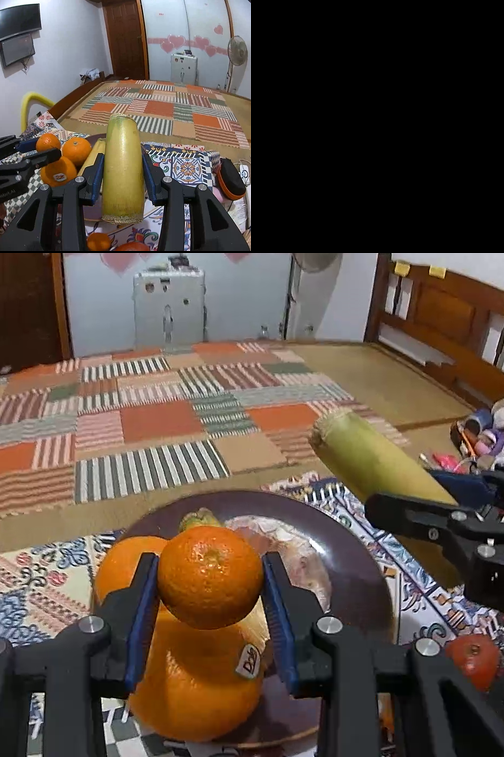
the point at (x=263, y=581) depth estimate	112 millimeters
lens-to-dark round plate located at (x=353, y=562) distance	236 millimeters
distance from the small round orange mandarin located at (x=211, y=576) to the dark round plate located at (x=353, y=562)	163 millimeters
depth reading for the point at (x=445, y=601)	238 millimeters
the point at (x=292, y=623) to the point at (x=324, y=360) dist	1287 millimeters
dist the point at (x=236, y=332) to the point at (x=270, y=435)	1610 millimeters
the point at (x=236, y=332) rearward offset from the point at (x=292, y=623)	1922 millimeters
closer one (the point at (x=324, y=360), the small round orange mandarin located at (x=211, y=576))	the small round orange mandarin located at (x=211, y=576)
